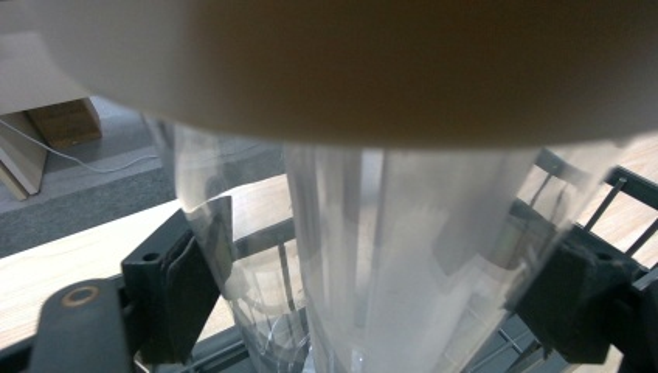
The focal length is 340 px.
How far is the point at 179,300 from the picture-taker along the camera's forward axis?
0.231 ft

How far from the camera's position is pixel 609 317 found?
0.067 meters

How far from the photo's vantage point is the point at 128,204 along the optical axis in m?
1.237

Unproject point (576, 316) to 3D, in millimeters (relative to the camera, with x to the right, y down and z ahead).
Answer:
(50, 26, 68)

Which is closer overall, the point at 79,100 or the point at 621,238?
the point at 621,238

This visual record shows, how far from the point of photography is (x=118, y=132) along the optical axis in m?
1.616

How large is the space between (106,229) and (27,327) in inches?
3.36

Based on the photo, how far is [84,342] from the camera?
0.162 ft

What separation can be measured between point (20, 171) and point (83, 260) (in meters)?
1.354

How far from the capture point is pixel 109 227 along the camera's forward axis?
286 mm

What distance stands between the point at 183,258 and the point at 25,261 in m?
0.284

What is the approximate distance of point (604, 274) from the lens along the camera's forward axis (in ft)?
0.210

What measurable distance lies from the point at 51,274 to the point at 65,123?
1.606m

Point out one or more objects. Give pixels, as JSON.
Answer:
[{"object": "jar", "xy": [404, 257]}]

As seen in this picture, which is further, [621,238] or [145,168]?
[145,168]

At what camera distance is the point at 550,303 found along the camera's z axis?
7.4cm

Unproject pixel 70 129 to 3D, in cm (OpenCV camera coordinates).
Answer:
(-117.1, -25.8, 151.2)

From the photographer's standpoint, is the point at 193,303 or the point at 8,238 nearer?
the point at 193,303
